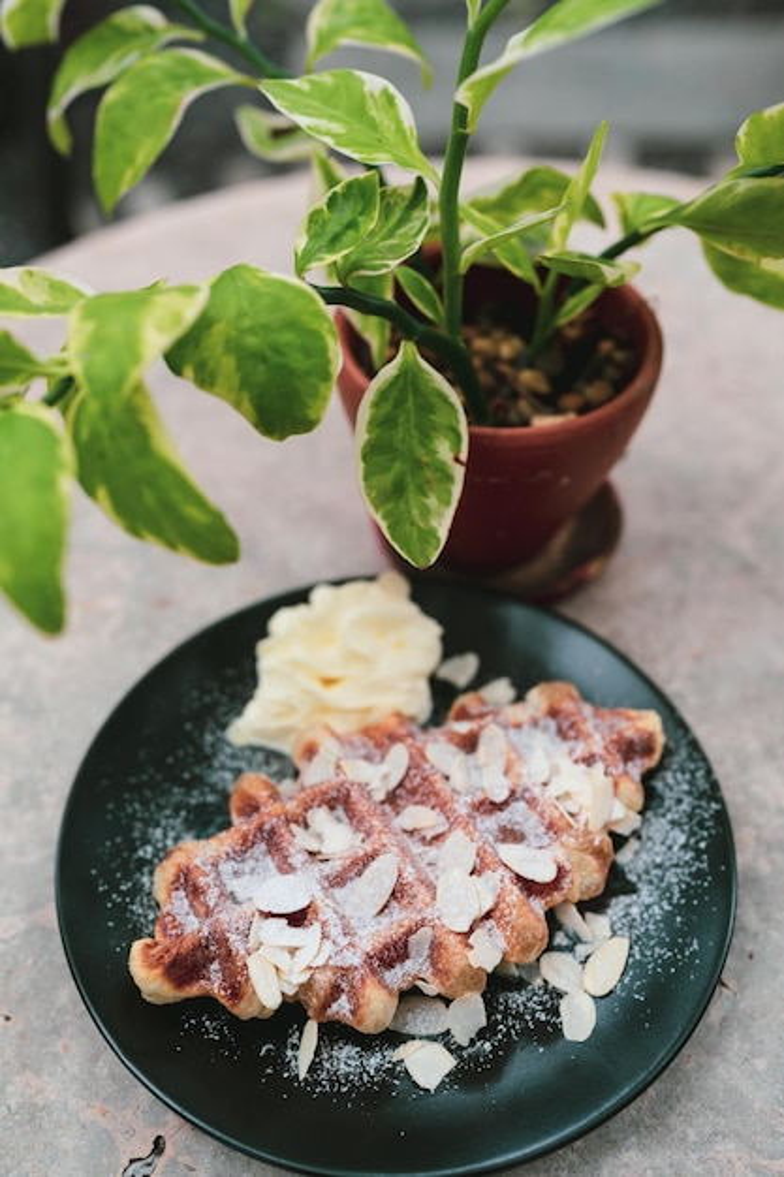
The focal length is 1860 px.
For a two-finger grasp, how wide is the variegated leaf located at (412, 454)? Use centimetres.
About 3.5 centimetres.
What's the minimum gripper opening that fits around the terracotta flower pot located at (533, 455)? Use centimetres.
About 12.0 centimetres.
Not the length, the width: how wide is the waffle dessert? Use centimetres.
About 9.2 centimetres.
Along its longest axis, how long is the waffle dessert? Use centimetres.
About 18.6 centimetres.
